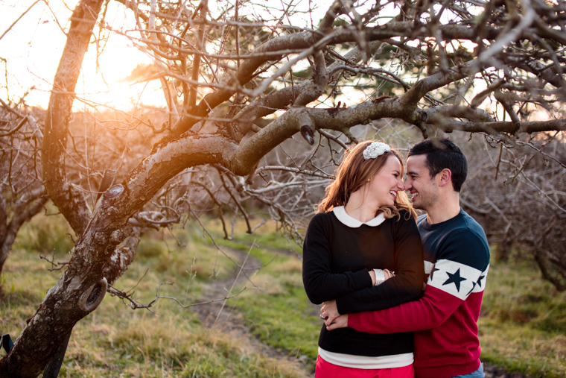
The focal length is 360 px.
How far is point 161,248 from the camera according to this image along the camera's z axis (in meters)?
10.3

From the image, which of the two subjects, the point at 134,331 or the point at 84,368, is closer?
the point at 84,368

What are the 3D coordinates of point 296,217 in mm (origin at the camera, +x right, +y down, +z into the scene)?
(180, 391, 4961)

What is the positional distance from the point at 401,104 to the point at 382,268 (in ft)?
2.65

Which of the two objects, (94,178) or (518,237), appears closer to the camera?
(94,178)

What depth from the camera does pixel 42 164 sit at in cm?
267

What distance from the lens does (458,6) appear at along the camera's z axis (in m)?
1.96

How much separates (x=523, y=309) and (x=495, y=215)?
2363 millimetres

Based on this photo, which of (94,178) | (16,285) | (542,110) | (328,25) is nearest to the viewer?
(328,25)

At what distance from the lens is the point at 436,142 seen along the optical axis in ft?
4.00

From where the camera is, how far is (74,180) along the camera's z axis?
527 cm

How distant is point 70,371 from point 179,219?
5.97 feet

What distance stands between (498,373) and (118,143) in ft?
21.0

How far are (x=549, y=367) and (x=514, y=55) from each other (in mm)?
5692

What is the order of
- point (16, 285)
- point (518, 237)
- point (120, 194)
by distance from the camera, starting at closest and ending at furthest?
point (120, 194) → point (16, 285) → point (518, 237)

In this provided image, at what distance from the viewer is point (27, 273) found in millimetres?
6812

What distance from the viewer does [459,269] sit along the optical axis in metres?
1.70

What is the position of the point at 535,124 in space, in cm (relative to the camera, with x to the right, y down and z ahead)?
(110, -28, 156)

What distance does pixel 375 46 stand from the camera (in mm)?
2928

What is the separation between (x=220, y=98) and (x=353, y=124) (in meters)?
0.87

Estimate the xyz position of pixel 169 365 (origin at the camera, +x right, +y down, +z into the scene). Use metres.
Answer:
(-1.33, 2.06, 4.20)

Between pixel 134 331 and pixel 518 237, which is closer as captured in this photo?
pixel 134 331

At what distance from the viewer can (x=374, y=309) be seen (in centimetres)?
169
